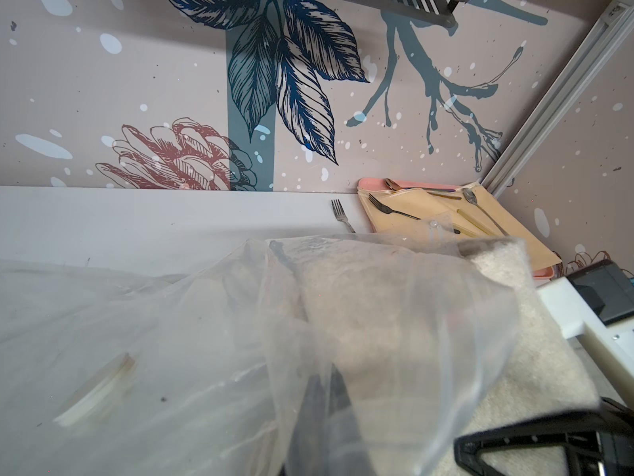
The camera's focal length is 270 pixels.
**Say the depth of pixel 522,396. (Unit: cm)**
16.5 cm

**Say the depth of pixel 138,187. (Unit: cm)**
50.7 cm

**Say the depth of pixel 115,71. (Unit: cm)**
39.2 cm

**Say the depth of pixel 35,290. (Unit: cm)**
33.6 cm

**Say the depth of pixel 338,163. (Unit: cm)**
58.1 cm

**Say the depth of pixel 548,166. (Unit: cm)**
58.2 cm

